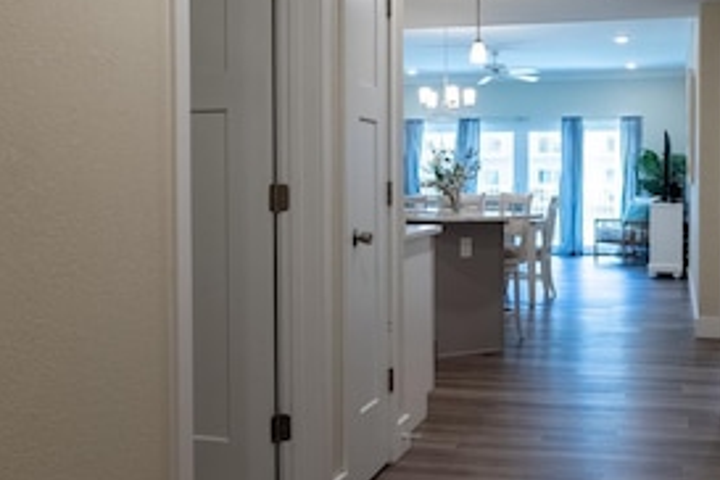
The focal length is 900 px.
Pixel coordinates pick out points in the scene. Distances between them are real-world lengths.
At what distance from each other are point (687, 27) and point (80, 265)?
27.1 ft

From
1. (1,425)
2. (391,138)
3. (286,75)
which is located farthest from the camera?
(391,138)

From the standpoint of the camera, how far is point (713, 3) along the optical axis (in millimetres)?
6235

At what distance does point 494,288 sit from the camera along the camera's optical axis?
19.8 feet

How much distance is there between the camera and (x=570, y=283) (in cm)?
981

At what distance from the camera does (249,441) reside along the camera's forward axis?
301 cm

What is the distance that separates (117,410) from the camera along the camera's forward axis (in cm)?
192

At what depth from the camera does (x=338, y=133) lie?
3.00m

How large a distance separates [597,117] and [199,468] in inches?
434

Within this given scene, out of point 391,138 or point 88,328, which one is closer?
point 88,328

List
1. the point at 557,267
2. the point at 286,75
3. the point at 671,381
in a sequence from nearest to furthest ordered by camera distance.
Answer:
the point at 286,75 → the point at 671,381 → the point at 557,267

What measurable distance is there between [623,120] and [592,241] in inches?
73.7

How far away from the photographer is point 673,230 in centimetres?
1026

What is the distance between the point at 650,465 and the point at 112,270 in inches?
100

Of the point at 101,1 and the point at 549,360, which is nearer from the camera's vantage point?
the point at 101,1

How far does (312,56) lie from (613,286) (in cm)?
737

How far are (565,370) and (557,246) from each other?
8.40 metres

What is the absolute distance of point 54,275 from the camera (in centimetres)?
171

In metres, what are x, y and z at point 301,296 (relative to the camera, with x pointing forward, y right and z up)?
(2.91, -0.17, -0.18)

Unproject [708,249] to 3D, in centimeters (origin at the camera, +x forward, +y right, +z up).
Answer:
(638, 255, -7)

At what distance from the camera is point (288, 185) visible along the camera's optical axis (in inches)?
114

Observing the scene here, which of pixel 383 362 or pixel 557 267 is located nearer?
pixel 383 362

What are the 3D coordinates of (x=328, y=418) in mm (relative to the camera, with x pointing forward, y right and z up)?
(2989, -92, -577)
